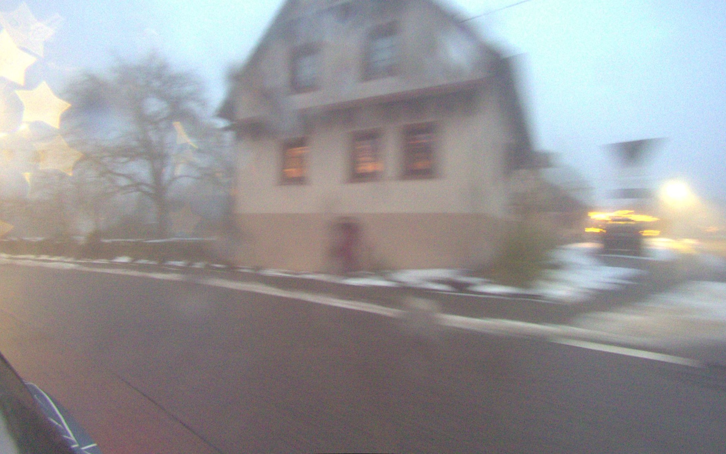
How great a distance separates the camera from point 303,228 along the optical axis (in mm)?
11553

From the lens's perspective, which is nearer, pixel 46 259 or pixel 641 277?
pixel 641 277

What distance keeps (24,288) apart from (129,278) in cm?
237

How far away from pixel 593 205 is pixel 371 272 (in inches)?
200

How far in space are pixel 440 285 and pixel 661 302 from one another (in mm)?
3611

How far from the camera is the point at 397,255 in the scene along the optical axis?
33.1ft

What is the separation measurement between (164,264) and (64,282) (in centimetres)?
373

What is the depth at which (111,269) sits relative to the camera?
13447 millimetres

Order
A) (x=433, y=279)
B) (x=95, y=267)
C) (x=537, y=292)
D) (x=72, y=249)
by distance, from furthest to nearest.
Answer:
(x=72, y=249)
(x=95, y=267)
(x=433, y=279)
(x=537, y=292)

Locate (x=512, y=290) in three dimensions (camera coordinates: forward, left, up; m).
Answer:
(7.43, -3.04, -1.24)

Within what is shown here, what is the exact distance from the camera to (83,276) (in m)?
11.8

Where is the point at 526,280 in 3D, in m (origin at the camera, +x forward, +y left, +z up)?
(7.41, -3.33, -1.05)

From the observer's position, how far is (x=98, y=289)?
926 centimetres

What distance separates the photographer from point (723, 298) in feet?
18.2

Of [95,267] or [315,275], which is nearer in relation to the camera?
[315,275]

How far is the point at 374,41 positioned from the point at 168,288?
31.9 ft

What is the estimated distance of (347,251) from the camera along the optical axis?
11.2 metres

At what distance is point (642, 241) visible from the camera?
44.8ft

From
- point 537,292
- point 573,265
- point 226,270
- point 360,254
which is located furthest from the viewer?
point 226,270

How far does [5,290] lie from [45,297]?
7.38 ft

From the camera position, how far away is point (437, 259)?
961cm

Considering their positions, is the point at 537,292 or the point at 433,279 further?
the point at 433,279

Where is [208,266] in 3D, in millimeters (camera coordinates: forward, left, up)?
(12711, 5008, -1353)
